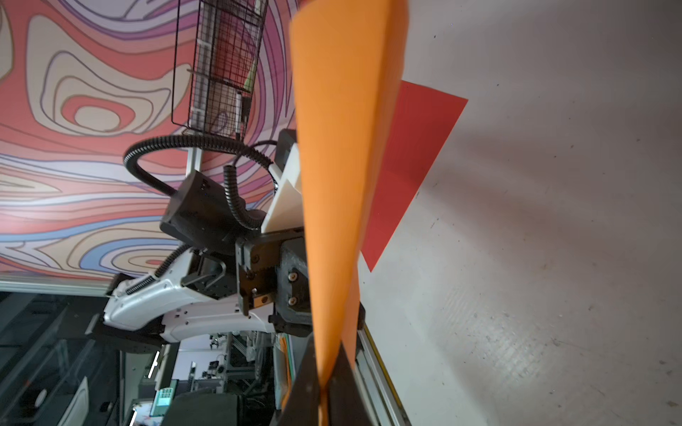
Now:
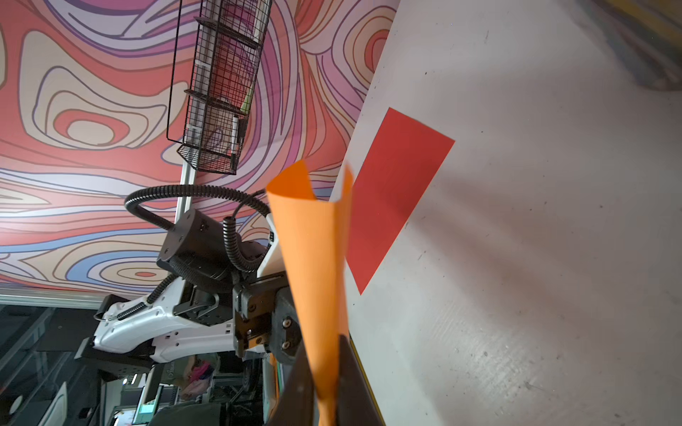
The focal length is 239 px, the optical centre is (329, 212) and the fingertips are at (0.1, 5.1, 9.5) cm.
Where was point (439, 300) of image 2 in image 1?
[455, 265]
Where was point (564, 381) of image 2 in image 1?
[598, 332]
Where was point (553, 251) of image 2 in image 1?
[583, 196]
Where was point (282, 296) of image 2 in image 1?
[287, 247]
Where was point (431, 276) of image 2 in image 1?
[446, 242]
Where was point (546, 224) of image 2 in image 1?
[574, 169]
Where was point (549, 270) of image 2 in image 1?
[578, 217]
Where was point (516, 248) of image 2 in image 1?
[540, 199]
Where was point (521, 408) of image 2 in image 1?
[548, 366]
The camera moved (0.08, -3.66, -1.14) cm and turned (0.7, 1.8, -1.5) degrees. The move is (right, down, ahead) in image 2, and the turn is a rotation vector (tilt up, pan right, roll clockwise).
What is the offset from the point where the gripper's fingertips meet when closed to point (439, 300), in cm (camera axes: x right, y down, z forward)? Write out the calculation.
In image 1: (455, 265)
Lens distortion: small, but non-square pixels can throw off triangulation
Estimated depth ≈ 30.3 cm
Right of the camera ≈ 14.1 cm
Down from the camera ≈ 10.4 cm
From the fingertips = (right, down, depth) − fingertips = (14.1, 10.4, 30.3) − (0.1, 5.1, 9.5) = (14.0, 5.3, 20.8) cm
Is that point where the fingertips would close? no
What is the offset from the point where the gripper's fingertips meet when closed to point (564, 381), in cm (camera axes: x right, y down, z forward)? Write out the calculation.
In image 1: (598, 332)
Lens distortion: small, but non-square pixels can throw off triangulation
Estimated depth ≈ 18.8 cm
Right of the camera ≈ 18.6 cm
Down from the camera ≈ 12.4 cm
From the fingertips = (right, down, depth) − fingertips = (18.6, 12.4, 18.8) − (0.1, 5.1, 9.5) = (18.5, 7.3, 9.3) cm
Is that point where the fingertips would close? no
